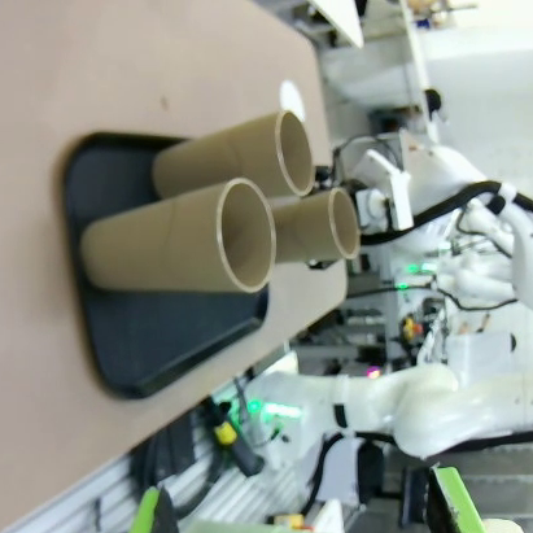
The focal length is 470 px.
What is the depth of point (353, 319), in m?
2.801
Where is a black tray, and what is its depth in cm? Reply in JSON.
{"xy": [149, 335], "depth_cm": 48.5}
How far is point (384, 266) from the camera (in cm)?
225.9
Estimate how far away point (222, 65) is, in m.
0.619
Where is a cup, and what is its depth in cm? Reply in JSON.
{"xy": [201, 240], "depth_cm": 32.3}
